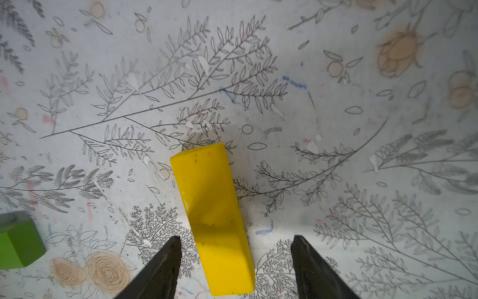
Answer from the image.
Question: Is moving up or moving down in the wrist cam view what aims the gripper at the long yellow block at (201, 169)?
Answer: Up

Question: What is the remaining forward travel for the fingers to reach the long yellow block at (201, 169)? Report lengths in mm.
Answer: About 15 millimeters

Question: How big is the sideways gap from the hand to the long yellow block at (201, 169), and which way? Report lengths in mm.
Answer: 20 millimeters to the left

